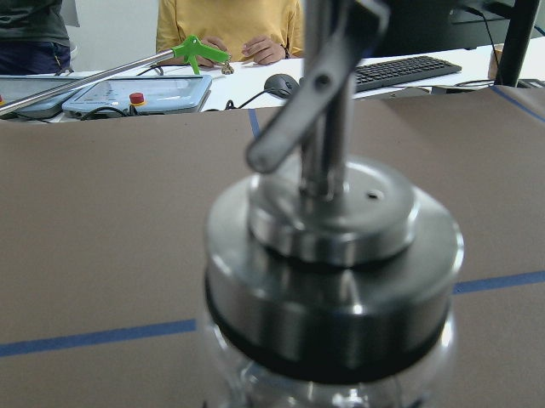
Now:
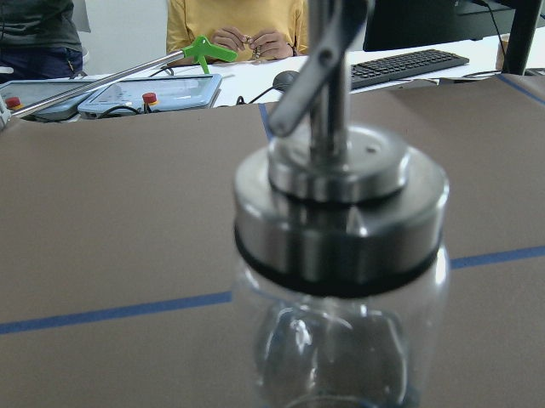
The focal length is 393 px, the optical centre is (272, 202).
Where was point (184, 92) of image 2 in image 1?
[172, 92]
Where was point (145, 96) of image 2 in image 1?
[132, 96]
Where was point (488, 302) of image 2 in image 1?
[482, 333]
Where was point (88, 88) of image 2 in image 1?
[74, 86]
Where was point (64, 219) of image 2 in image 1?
[38, 231]
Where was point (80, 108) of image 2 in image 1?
[64, 106]
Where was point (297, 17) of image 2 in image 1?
[290, 19]
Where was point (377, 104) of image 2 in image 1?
[370, 113]
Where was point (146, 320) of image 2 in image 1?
[120, 347]
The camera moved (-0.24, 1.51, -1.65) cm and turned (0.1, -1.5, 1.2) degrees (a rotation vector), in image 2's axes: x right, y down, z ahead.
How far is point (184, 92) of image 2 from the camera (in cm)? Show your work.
Same point in image 1: (172, 92)
Lens distortion: small
Without the rotation = (172, 92) rotated by (-0.1, 1.5, -1.2) degrees = (181, 95)
Disparity in x = 181 - 184 = -3 px, too small to triangulate
Estimated depth ≈ 93.1 cm
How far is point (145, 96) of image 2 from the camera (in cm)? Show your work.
Same point in image 1: (132, 96)
Lens distortion: small
Without the rotation = (132, 96) rotated by (-0.1, 1.5, -1.2) degrees = (141, 101)
Disparity in y = 101 - 96 = 5 px, too small to triangulate
Estimated depth ≈ 84.3 cm
